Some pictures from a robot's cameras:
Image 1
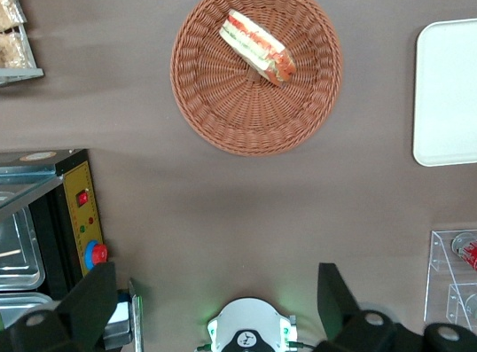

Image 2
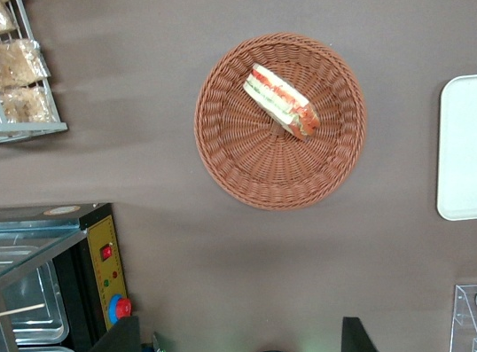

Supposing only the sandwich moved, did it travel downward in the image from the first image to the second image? yes
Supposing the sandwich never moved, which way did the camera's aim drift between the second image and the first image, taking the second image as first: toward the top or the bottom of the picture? the bottom
